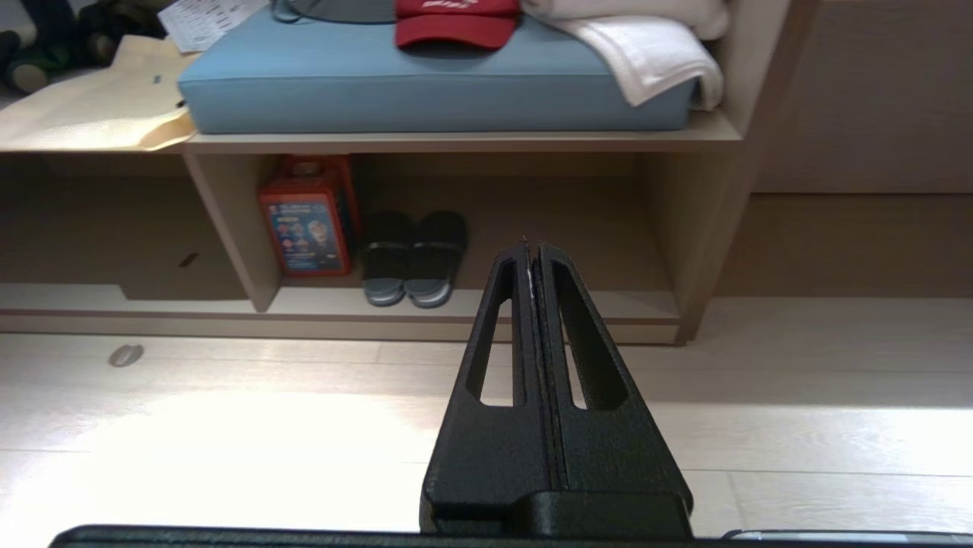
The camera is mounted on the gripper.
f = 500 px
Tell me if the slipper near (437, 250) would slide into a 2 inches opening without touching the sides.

nope

